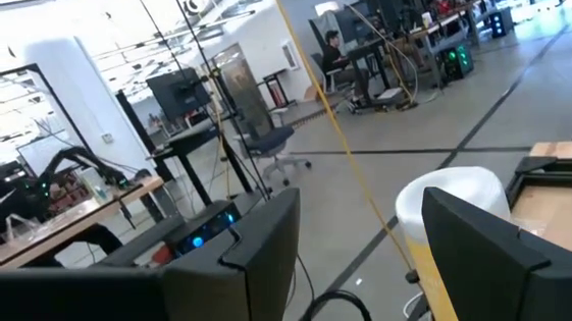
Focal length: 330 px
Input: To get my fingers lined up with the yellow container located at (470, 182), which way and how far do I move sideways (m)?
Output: 0.130 m right
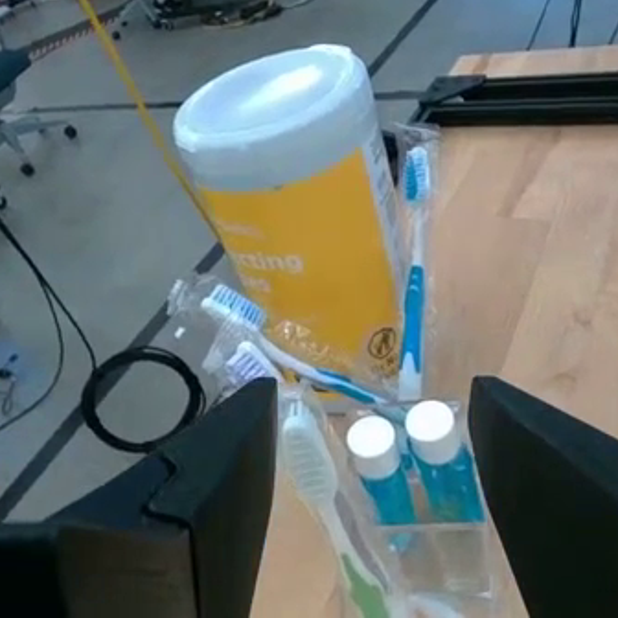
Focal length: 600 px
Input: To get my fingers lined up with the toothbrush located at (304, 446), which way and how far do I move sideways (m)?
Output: 0.014 m left
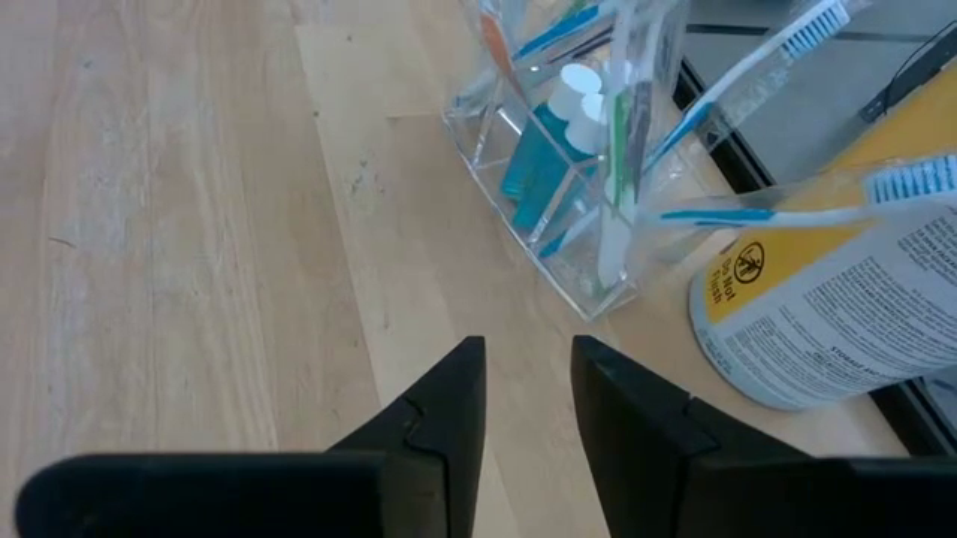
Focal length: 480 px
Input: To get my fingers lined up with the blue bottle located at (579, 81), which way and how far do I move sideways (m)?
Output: 0.039 m right
